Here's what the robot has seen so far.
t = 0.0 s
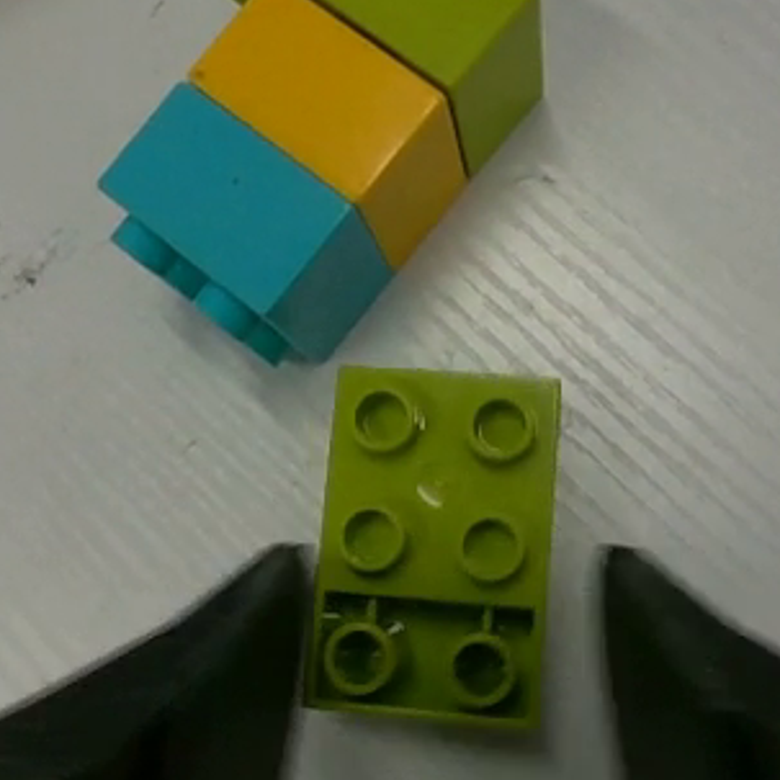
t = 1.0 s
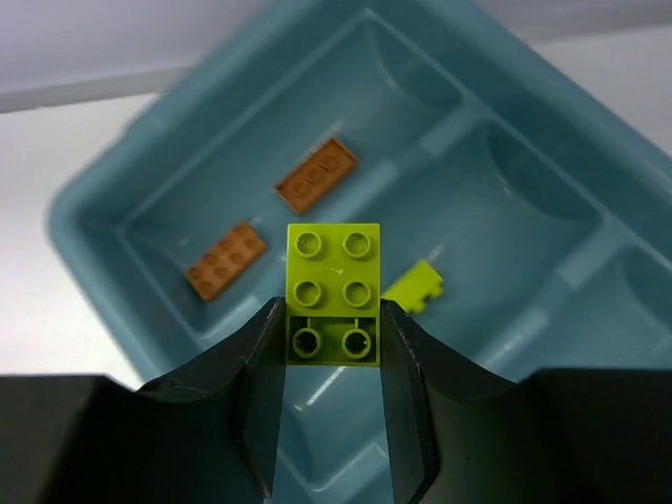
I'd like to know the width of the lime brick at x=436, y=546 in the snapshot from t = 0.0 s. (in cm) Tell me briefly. Best guess: 3.1 centimeters.
